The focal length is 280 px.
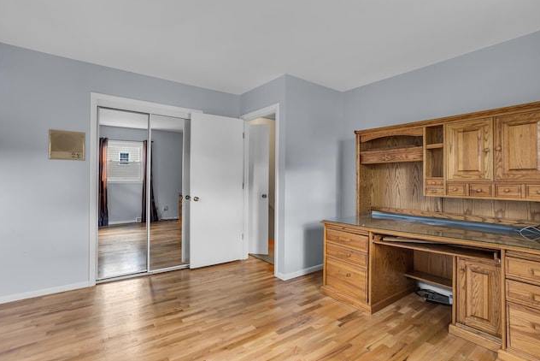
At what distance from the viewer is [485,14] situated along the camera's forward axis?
2.06 meters

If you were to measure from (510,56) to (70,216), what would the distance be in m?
4.46

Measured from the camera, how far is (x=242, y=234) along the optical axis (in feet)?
13.1

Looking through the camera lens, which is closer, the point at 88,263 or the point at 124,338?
the point at 124,338

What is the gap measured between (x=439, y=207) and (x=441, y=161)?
1.55 feet

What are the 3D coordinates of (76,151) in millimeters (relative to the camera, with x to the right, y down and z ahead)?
(-2028, -300, 2905)

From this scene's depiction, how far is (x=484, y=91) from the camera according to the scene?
2569mm

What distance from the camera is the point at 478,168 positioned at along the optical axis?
7.65 feet

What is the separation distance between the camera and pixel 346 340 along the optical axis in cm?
206

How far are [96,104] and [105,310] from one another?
82.8 inches

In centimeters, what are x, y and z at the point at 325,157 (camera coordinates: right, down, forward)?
(73, -30, 369)

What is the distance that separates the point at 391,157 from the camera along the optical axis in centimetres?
296

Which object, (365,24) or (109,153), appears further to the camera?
(109,153)

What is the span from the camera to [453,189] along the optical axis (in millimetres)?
2471

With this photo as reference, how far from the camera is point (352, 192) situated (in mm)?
3727

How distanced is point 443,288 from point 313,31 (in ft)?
9.08

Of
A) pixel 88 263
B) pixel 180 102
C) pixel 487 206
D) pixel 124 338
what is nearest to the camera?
pixel 124 338

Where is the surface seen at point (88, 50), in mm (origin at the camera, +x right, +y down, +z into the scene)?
(-1779, -1268, 2715)

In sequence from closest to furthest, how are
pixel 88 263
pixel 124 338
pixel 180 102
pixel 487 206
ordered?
1. pixel 124 338
2. pixel 487 206
3. pixel 88 263
4. pixel 180 102

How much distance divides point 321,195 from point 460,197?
1.58 m

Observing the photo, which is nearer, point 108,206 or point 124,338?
point 124,338

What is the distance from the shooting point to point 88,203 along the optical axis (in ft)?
9.76

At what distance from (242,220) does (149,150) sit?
5.13 ft
